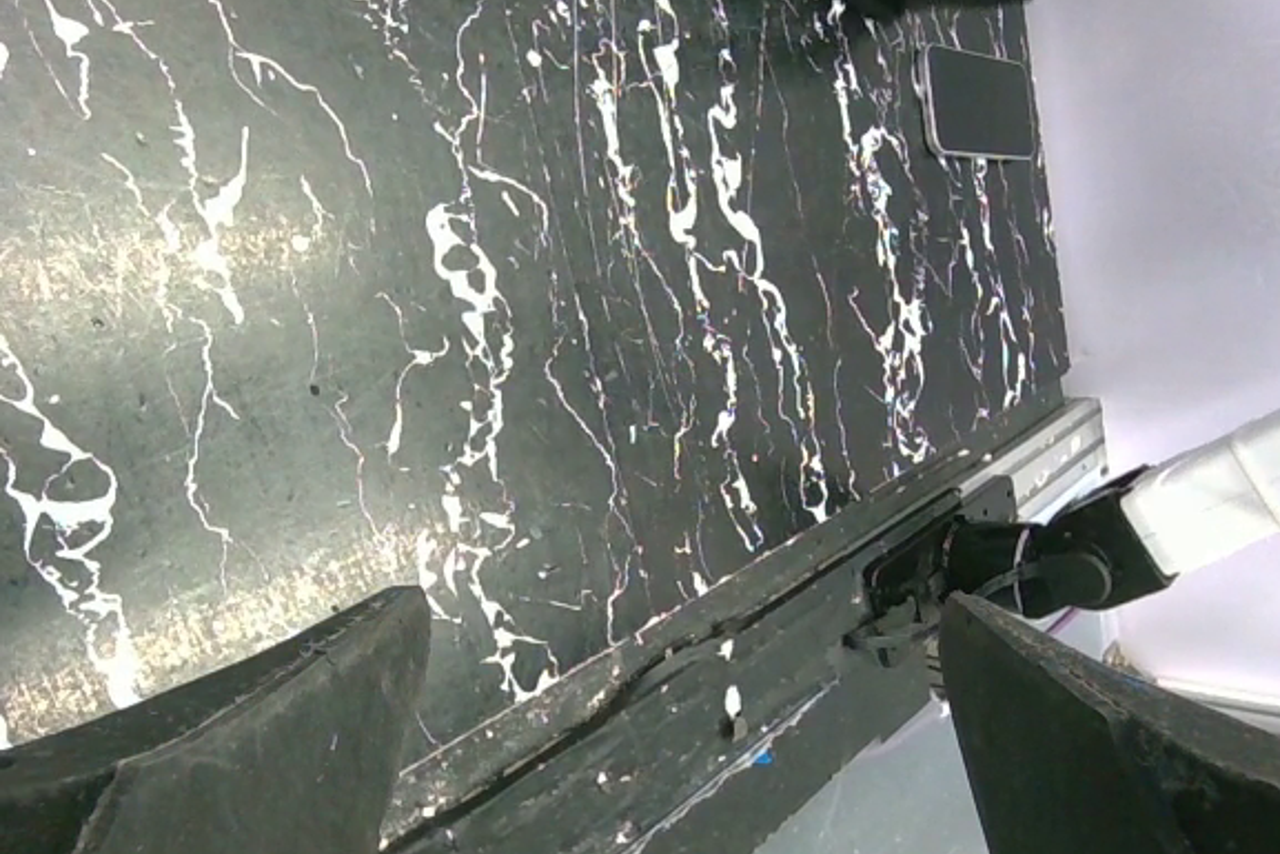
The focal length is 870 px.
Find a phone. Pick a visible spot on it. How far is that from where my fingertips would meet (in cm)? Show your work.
Where the fingertips would meet: pixel (682, 610), depth: about 14.9 cm
Phone: pixel (979, 109), depth: about 63.1 cm
Ahead = object depth - fingertip depth = 63.1 - 14.9 = 48.2 cm
Right of the fingertips: about 21.1 cm
Down from the fingertips: about -30.7 cm
Total distance = sqrt(ahead^2 + right^2 + down^2) = sqrt(48.2^2 + 21.1^2 + (-30.7)^2) = 60.9 cm
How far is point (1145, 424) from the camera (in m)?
0.767
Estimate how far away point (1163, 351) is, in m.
0.728
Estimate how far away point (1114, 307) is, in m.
0.738
